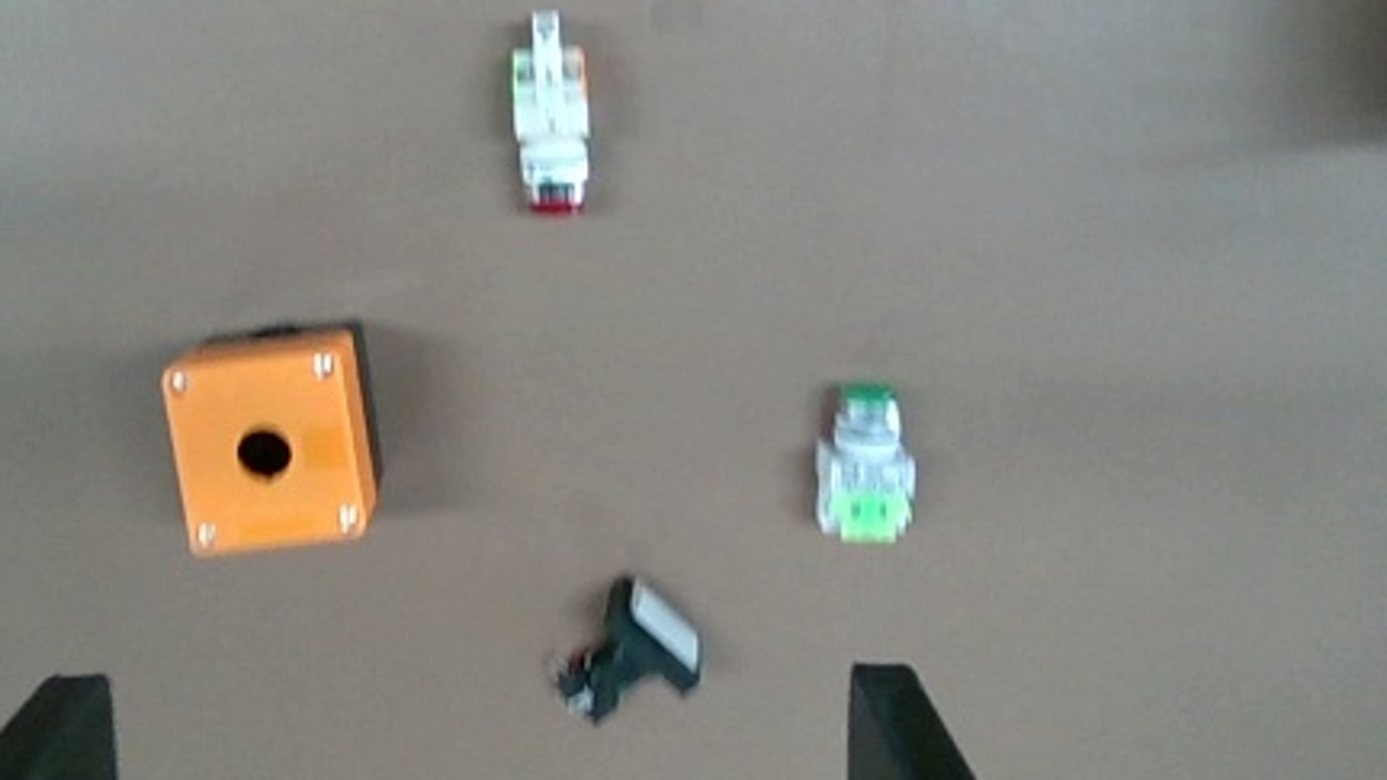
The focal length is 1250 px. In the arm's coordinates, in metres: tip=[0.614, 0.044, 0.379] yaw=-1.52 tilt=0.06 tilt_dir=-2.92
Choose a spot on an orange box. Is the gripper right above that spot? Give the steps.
Orange box: pixel (271, 409)
Spot straight below the gripper: (536, 238)
Gap right in the image ≈ -0.105 m
Gap up in the image ≈ -0.057 m
Image right, in the arm's axes = (cos(yaw), sin(yaw)) = (cos(-1.52), sin(-1.52)) = (0.051, -0.999)
Image up, in the arm's axes = (-sin(yaw), cos(yaw)) = (0.999, 0.051)
Move = gap right * image right + gap up * image up = -0.105 * (0.051, -0.999) + (-0.057) * (0.999, 0.051) = (-0.062, 0.102) m
Goal = tip + move = (0.614, 0.044) + (-0.062, 0.102) = (0.552, 0.146) m
Length of the move = sqrt((-0.062)^2 + 0.102^2) = 0.119 m
Lined up (within 0.02 m)? 0.119 >= 0.02, so no
